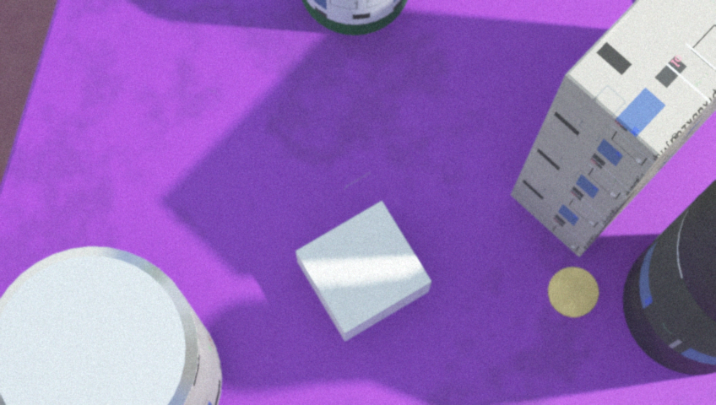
* **depth at the coin at 573,292:** 65.8 cm
* **the coin at 573,292 distance from the surface at 641,326:** 3.6 cm
* **the block at 363,271 ↔ the surface at 713,372 distance:** 14.9 cm
* **camera-to-block at 363,271 distance:** 63.5 cm
